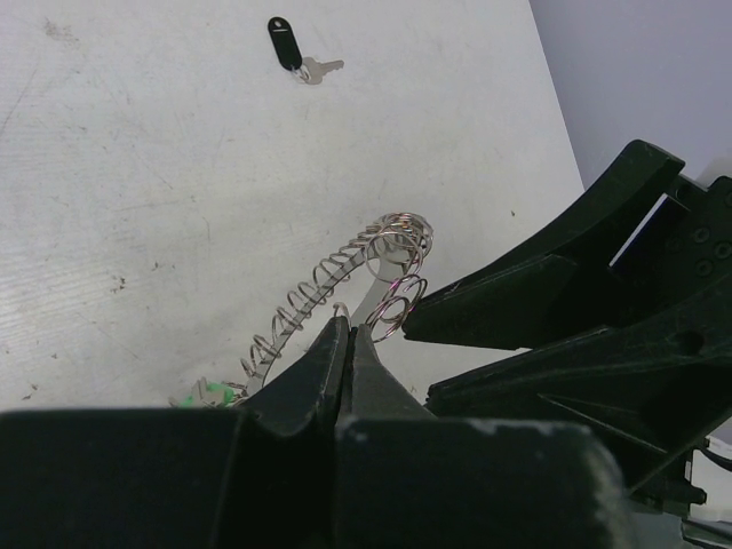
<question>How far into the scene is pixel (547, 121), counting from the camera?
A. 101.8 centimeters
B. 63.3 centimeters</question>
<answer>B</answer>
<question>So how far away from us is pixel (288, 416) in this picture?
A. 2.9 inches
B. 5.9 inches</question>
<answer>A</answer>
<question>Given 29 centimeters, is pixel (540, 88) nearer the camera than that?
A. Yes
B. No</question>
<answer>B</answer>
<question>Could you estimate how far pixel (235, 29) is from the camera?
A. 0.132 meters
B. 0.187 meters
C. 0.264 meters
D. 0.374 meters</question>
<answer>D</answer>
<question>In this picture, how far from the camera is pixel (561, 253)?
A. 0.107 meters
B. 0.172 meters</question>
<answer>B</answer>
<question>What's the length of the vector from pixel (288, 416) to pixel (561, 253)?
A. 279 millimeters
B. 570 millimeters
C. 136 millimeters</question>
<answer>C</answer>
